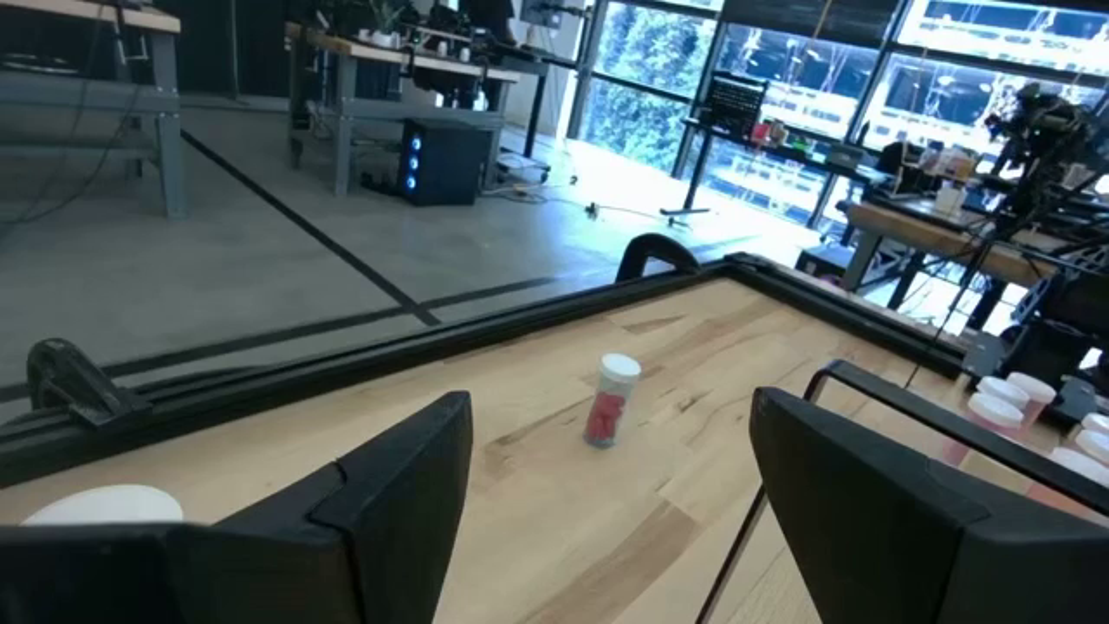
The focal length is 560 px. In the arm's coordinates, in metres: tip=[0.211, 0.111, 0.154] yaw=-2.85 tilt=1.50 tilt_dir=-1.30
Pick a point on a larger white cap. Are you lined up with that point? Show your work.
Larger white cap: pixel (116, 503)
Where the gripper would land if it went straight down: below the picture
Gap right in the picture ≈ -0.140 m
Gap up in the picture ≈ 0.055 m
Picture right, in the arm's axes = (cos(yaw), sin(yaw)) = (cos(-2.85), sin(-2.85)) = (-0.958, -0.287)
Picture up, in the arm's axes = (-sin(yaw), cos(yaw)) = (0.287, -0.958)
Move = gap right × picture right + gap up × picture up = -0.140 × (-0.958, -0.287) + 0.055 × (0.287, -0.958) = (0.150, -0.013) m
Goal = tip + move = (0.211, 0.111) + (0.150, -0.013) = (0.361, 0.098) m
Length of the move = √(0.150² + (-0.013)²) = 0.151 m
Lined up (within 0.02 m)? 0.151 ≥ 0.02, so no
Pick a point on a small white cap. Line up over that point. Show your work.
Small white cap: pixel (988, 406)
Where the gripper would land if it went straight down: below the picture
Gap right in the picture ≈ 0.298 m
Gap up in the picture ≈ 0.218 m
Picture right, in the arm's axes = (cos(yaw), sin(yaw)) = (cos(-2.85), sin(-2.85)) = (-0.958, -0.287)
Picture up, in the arm's axes = (-sin(yaw), cos(yaw)) = (0.287, -0.958)
Move = gap right × picture right + gap up × picture up = 0.298 × (-0.958, -0.287) + 0.218 × (0.287, -0.958) = (-0.223, -0.294) m
Goal = tip + move = (0.211, 0.111) + (-0.223, -0.294) = (-0.012, -0.183) m
Length of the move = √((-0.223)² + (-0.294)²) = 0.369 m
Already lined up (within 0.02 m)? 0.369 ≥ 0.02, so no
